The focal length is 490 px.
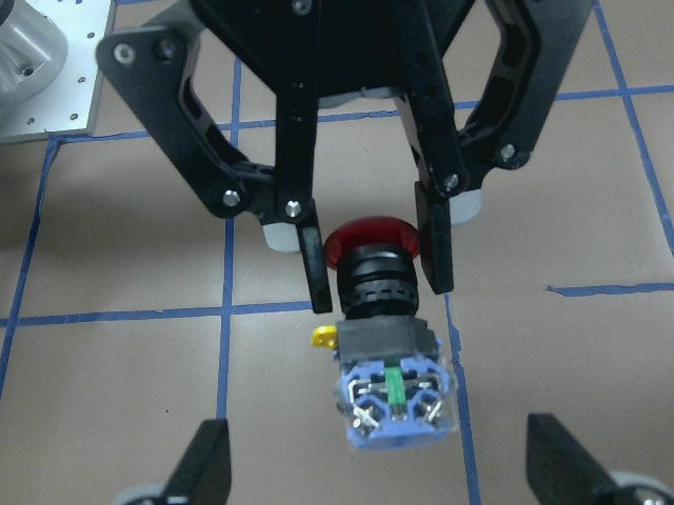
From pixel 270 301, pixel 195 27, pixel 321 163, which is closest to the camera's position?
pixel 195 27

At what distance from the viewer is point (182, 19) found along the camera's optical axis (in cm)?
13.0

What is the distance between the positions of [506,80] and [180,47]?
0.099 meters

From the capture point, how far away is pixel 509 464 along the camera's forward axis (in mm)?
444

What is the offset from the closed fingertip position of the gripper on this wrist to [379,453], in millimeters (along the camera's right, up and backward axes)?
(24, -133, -297)

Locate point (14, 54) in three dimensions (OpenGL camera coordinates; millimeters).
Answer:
(-415, 246, -609)

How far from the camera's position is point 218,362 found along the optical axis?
1.655ft

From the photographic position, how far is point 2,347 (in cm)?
53.3

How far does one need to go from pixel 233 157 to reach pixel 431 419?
0.105 meters

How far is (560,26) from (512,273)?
1.314ft

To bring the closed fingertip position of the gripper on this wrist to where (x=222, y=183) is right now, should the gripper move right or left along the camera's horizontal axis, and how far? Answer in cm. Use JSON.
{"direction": "left", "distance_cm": 4.8}

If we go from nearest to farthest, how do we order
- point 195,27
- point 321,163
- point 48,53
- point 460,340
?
1. point 195,27
2. point 460,340
3. point 321,163
4. point 48,53

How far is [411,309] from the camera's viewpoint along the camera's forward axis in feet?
0.569

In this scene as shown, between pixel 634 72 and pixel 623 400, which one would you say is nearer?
pixel 623 400

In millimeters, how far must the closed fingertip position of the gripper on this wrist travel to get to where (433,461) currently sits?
330

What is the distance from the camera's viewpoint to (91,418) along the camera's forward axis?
0.496 metres

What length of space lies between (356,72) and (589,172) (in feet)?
1.610

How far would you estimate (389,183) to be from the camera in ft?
1.850

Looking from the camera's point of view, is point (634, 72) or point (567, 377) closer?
point (567, 377)

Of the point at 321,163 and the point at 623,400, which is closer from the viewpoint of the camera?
the point at 623,400

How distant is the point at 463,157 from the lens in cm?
15.7

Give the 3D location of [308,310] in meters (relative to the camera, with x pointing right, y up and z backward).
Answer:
(-0.037, -0.065, -0.516)

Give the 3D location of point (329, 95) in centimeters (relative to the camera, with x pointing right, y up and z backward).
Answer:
(-0.4, 4.5, -14.2)

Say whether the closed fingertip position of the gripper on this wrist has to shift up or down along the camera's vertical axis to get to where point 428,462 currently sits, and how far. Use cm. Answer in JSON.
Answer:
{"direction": "down", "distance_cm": 13.8}

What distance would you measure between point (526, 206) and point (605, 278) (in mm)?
109

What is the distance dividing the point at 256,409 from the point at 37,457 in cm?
22.7

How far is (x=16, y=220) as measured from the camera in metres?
0.594
